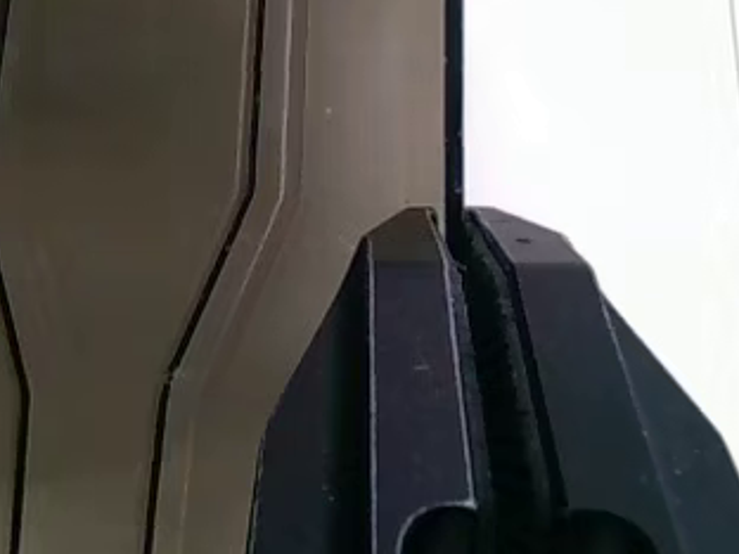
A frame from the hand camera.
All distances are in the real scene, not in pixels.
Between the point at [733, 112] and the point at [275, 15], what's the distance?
9.1 in
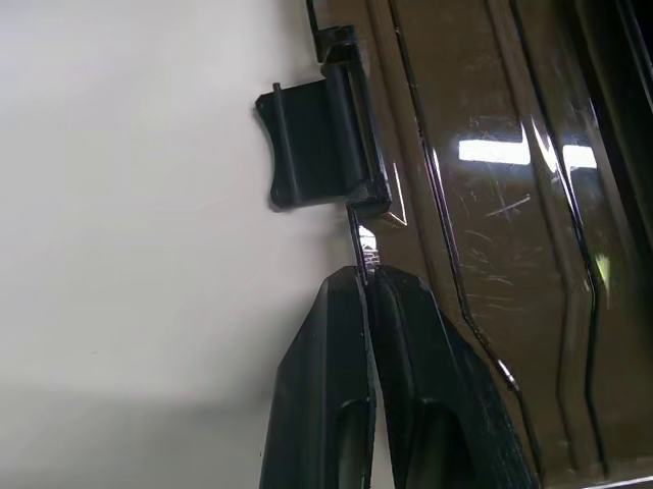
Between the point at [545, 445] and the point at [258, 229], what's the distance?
3.4 in
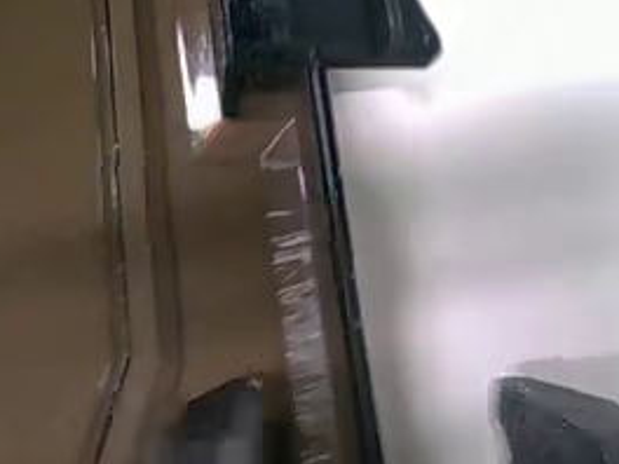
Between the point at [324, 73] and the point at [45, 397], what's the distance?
1.9 in
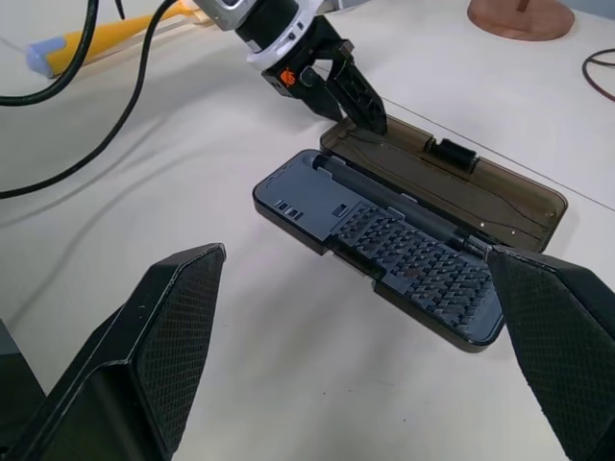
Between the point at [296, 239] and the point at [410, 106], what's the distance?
8.8 in
